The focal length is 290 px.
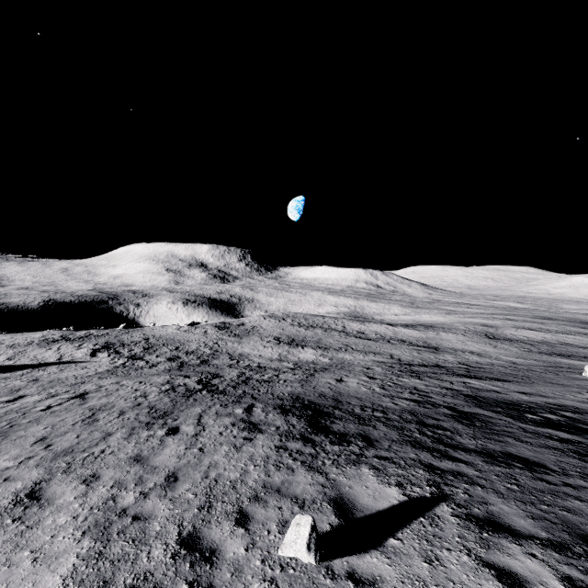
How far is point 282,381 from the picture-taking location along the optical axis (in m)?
19.5

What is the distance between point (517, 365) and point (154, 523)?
38375 mm

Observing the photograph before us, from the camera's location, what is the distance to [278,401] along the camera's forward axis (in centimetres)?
1423

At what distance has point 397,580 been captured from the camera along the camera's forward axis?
4.10 meters

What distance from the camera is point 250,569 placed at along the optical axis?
14.5 feet

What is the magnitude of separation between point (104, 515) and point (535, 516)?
8046 millimetres

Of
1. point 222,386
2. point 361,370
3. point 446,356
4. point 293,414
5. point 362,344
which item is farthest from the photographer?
point 362,344

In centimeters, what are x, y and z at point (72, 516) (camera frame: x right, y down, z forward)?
(-426, 428, 564)

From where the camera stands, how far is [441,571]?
4.22 m

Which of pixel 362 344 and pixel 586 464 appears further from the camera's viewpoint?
pixel 362 344

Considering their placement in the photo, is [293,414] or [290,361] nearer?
[293,414]

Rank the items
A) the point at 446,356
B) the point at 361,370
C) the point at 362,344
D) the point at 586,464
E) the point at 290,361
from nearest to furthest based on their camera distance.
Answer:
the point at 586,464, the point at 361,370, the point at 290,361, the point at 446,356, the point at 362,344

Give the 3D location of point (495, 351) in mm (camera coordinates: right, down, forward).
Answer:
(29667, 8447, 43250)

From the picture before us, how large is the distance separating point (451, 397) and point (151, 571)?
51.7 ft

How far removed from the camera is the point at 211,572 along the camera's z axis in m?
4.34

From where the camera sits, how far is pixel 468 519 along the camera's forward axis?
531cm

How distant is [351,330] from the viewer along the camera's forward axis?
2296 inches

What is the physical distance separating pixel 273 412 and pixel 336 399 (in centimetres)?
405

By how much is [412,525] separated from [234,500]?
3.48m

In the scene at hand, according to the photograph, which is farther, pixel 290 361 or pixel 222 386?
pixel 290 361

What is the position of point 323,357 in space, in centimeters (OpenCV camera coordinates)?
(342, 730, 3362)

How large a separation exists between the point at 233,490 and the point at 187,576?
7.48 feet

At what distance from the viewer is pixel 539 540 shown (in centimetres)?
472
